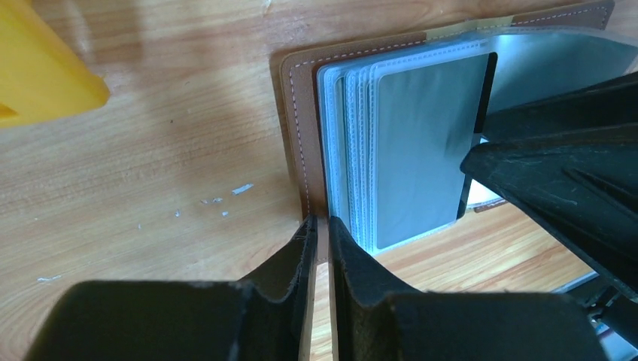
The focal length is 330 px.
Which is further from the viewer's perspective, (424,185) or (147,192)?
(424,185)

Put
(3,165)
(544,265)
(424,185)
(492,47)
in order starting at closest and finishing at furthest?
(3,165) → (492,47) → (424,185) → (544,265)

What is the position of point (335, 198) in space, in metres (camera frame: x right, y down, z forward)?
(0.005, 0.007, 0.144)

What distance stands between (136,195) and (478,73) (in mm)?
142

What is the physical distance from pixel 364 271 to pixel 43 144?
105mm

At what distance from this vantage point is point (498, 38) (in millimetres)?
126

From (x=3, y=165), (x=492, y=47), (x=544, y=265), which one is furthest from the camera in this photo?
(x=544, y=265)

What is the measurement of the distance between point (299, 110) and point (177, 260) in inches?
3.25

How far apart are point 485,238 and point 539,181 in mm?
107

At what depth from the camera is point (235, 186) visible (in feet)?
0.43

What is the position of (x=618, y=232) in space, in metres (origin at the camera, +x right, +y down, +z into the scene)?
(0.103, 0.017, 0.113)

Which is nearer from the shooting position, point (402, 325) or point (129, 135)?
point (402, 325)

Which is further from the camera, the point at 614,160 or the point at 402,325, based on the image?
the point at 614,160

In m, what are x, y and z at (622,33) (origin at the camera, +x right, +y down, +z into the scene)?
(0.156, -0.079, 0.169)

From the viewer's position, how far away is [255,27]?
106 millimetres

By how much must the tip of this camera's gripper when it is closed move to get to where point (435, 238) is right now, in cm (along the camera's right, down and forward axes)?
(6.9, 1.6, 4.9)

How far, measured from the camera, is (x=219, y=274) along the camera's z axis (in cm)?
15.1

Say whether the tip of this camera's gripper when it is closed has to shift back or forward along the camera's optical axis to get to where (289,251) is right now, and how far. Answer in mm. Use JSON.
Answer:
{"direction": "back", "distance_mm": 49}

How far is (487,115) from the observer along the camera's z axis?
5.76 inches

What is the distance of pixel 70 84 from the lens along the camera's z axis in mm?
63

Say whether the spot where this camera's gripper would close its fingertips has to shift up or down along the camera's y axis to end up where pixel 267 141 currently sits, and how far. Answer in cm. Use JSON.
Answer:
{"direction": "up", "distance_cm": 3.4}

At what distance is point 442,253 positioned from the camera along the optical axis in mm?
209

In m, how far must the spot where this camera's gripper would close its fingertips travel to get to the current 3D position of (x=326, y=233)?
0.008

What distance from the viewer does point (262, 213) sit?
0.14 meters

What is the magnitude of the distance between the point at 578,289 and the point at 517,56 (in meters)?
0.30

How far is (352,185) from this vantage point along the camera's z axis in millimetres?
141

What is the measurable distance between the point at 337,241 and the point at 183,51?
0.259 feet
